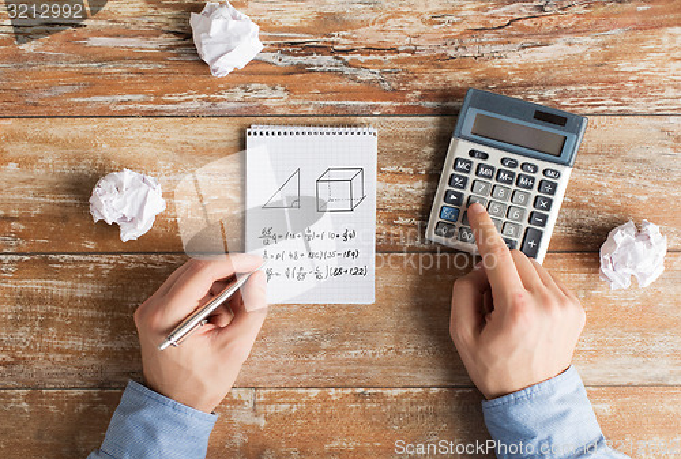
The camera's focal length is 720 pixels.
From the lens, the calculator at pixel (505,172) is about 591 millimetres away.
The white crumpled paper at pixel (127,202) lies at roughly 587 millimetres from the camera.
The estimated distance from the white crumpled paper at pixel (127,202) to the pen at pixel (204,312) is 117 millimetres.
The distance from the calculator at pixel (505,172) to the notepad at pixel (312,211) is 165 millimetres.
